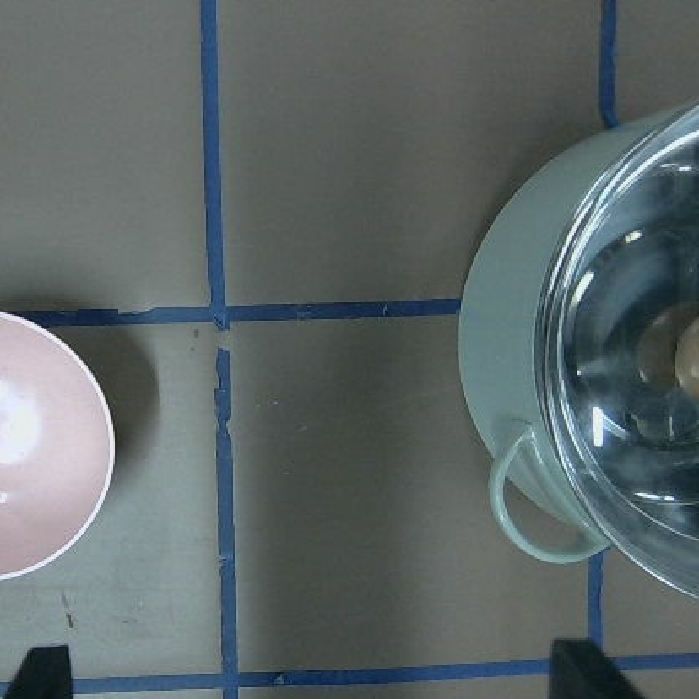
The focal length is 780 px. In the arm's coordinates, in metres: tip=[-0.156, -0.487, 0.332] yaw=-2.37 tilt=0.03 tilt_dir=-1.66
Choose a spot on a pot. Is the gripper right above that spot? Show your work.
Pot: pixel (620, 303)
Where the gripper would land: (253, 427)
Error right in the image ≈ 0.214 m
Error up in the image ≈ 0.076 m
Image right, in the arm's axes = (cos(yaw), sin(yaw)) = (cos(-2.37), sin(-2.37)) = (-0.717, -0.697)
Image up, in the arm's axes = (-sin(yaw), cos(yaw)) = (0.697, -0.717)
Move = error right · image right + error up · image up = 0.214 · (-0.717, -0.697) + 0.076 · (0.697, -0.717) = (-0.100, -0.204) m
Target = tip + move = (-0.156, -0.487) + (-0.100, -0.204) = (-0.256, -0.691) m
Distance to move = √((-0.100)² + (-0.204)²) = 0.227 m
Lined up (within 0.02 m)? 0.227 ≥ 0.02, so no
